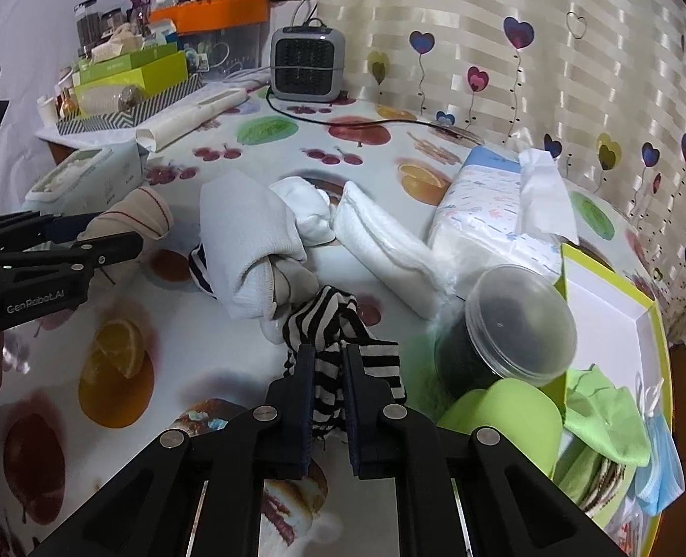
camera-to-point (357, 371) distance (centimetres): 10
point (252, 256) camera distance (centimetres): 14
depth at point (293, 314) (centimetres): 16
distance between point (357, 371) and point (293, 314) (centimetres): 6
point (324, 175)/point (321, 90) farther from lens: point (321, 90)
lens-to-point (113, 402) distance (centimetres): 14
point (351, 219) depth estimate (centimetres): 21
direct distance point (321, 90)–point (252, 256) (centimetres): 40
